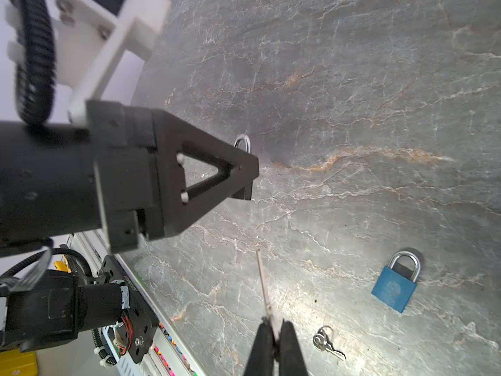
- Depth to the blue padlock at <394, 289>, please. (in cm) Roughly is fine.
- Around 18 cm.
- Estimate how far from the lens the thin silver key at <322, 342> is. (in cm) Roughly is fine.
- Around 21 cm.
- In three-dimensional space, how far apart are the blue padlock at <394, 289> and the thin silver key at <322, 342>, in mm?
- Around 82 mm.
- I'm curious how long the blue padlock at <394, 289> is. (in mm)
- Around 42 mm.
